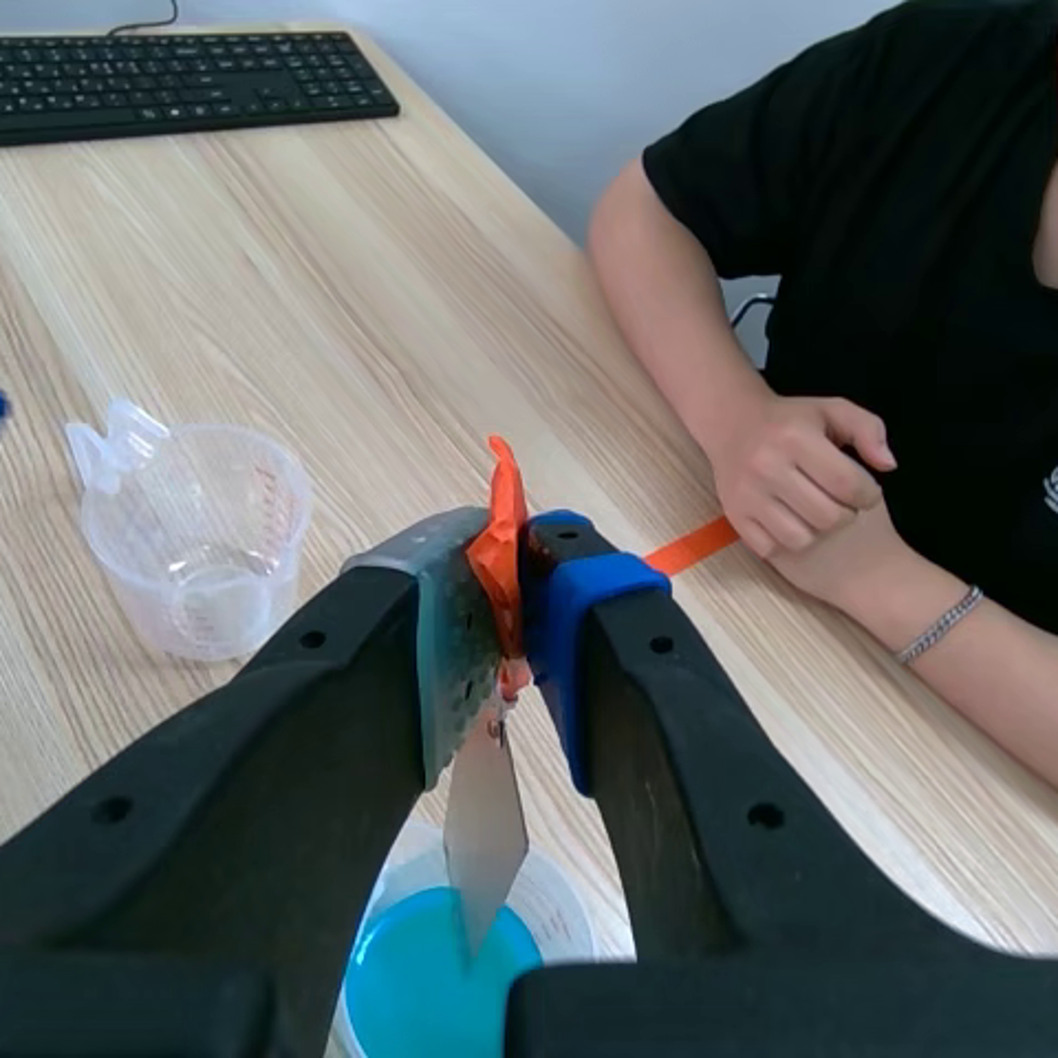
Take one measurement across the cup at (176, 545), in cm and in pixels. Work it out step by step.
Actual span ≈ 10.6 cm
Edge pixels: (162, 648), (194, 425)
Span in the image = √((194 − 162)² + (648 − 425)²) = 225 px
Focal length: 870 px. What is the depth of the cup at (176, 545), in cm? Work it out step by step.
Distance from the camera = focal length × actual span / span in the image = 870 × 10.6 / 225 = 41.0 cm
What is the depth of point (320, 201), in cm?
66.3
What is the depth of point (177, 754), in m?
0.07
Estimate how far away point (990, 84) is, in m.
0.51
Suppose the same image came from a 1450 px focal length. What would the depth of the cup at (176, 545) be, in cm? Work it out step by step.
Distance from the camera = focal length × actual span / span in the image = 1450 × 10.6 / 225 = 68.3 cm
